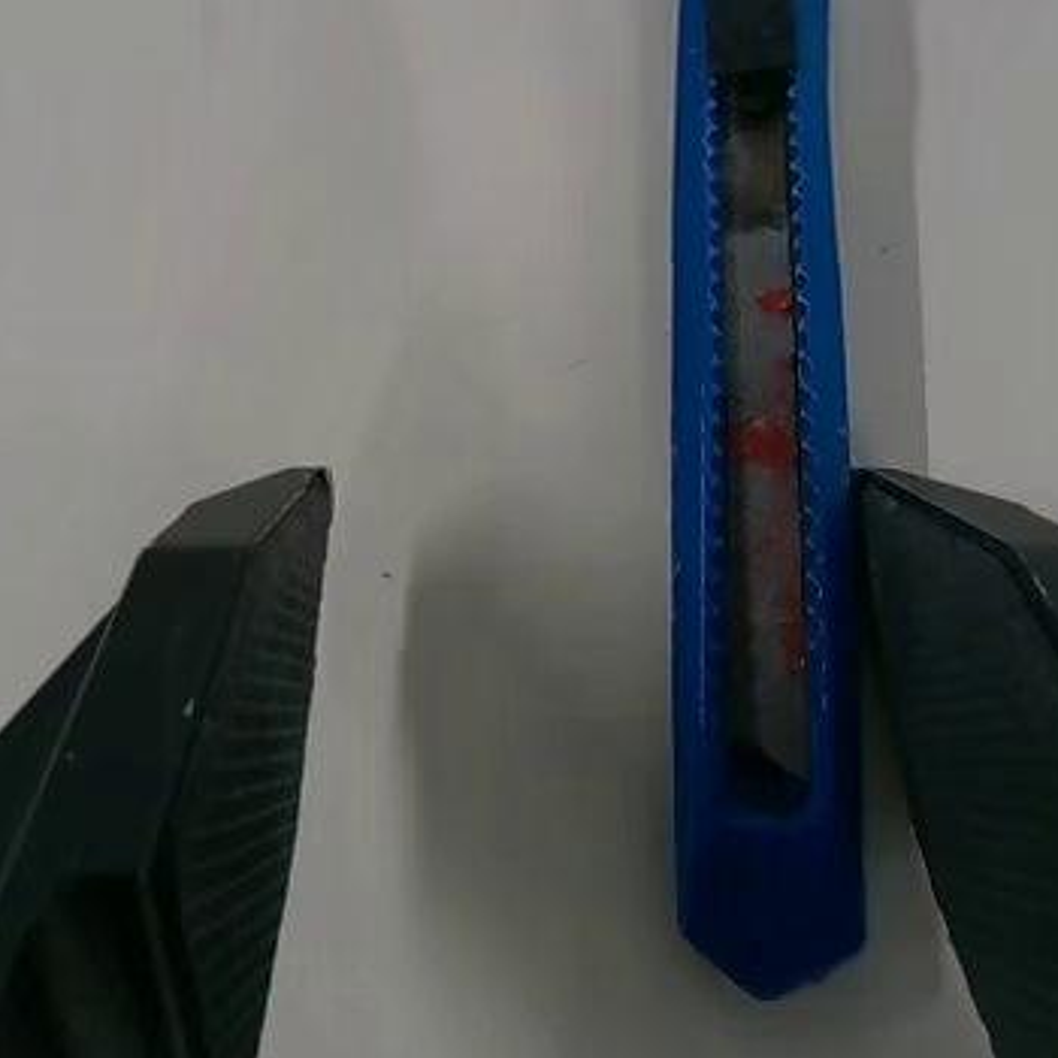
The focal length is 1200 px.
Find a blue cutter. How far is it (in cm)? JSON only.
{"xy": [766, 557], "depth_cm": 9.7}
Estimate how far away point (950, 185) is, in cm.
11.2
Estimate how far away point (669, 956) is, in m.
0.092
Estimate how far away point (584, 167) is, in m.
0.124
